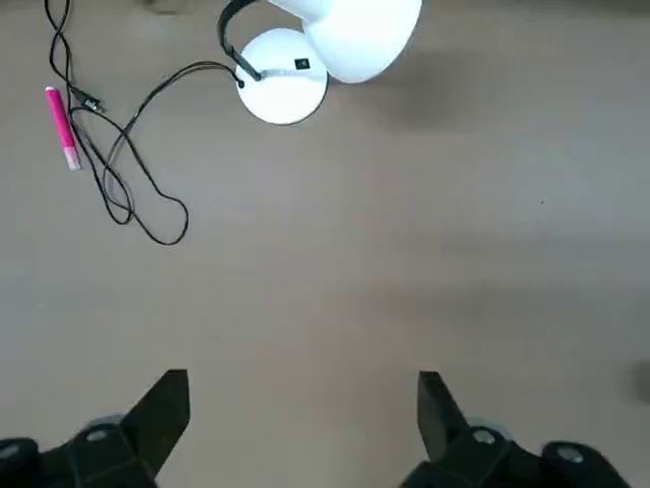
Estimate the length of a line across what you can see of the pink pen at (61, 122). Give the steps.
Actual size ≈ 13.2 cm
Endpoints: (50, 87), (76, 169)
Size in the image = sqrt((76 - 50)^2 + (169 - 87)^2) = 86 px
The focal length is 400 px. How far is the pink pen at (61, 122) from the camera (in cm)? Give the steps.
Distance from the camera = focal length * actual size / size in the image = 400 * 13.2 / 86 = 61.4 cm
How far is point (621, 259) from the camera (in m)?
0.594
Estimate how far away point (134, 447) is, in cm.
10.4
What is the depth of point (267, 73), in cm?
58.4
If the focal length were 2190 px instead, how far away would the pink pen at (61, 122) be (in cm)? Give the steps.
Distance from the camera = focal length * actual size / size in the image = 2190 * 13.2 / 86 = 336.1 cm
